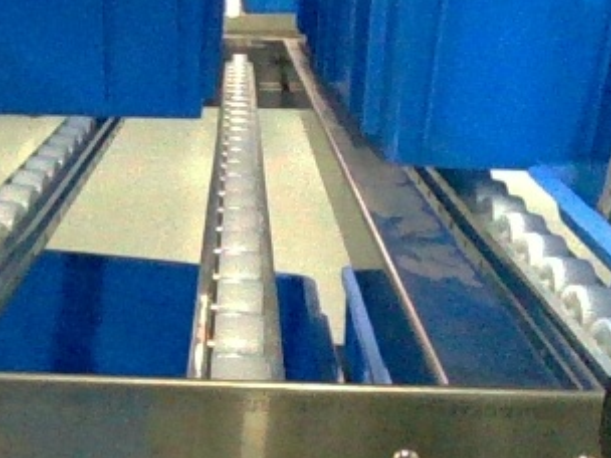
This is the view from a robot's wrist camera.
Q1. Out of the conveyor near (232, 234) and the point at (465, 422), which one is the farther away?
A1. the conveyor near (232, 234)

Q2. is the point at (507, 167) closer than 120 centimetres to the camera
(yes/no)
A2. yes

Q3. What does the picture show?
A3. It shows a metal rack with rows of pale rollers, with blue plastic bins resting above and more blue objects below.

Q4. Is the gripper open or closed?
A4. No gripper fingers are visible in the photo, so it's not possible to tell.

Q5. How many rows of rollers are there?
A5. There are three rows of rollers.

